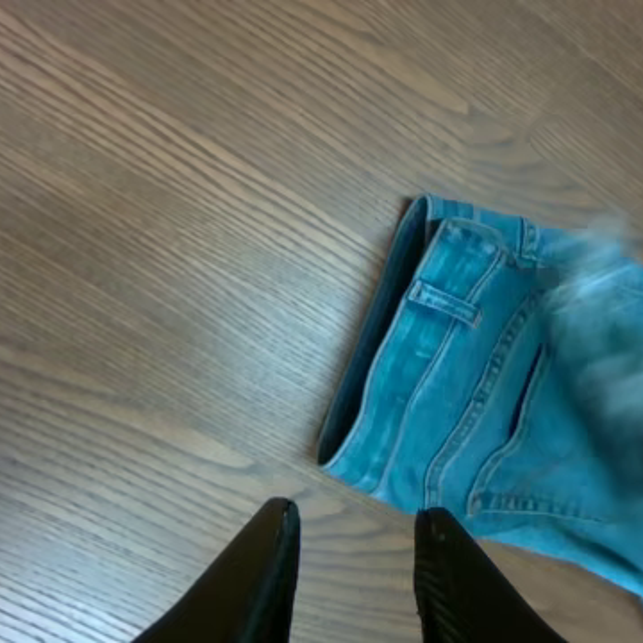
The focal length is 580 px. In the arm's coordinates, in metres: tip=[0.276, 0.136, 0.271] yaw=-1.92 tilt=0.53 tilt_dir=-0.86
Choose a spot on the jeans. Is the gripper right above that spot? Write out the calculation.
Jeans: at (486, 356)
Where the gripper would land: (234, 377)
Offset right in the image ≈ 0.162 m
Offset up in the image ≈ 0.014 m
Image right, in the arm's axes = (cos(yaw), sin(yaw)) = (cos(-1.92), sin(-1.92)) = (-0.342, -0.940)
Image up, in the arm's axes = (-sin(yaw), cos(yaw)) = (0.940, -0.342)
Move = offset right × image right + offset up × image up = 0.162 × (-0.342, -0.940) + 0.014 × (0.940, -0.342) = (-0.042, -0.157) m
Target = tip + move = (0.276, 0.136) + (-0.042, -0.157) = (0.234, -0.021) m
Distance to move = √((-0.042)² + (-0.157)²) = 0.163 m
Lined up (within 0.02 m)? 0.163 ≥ 0.02, so no
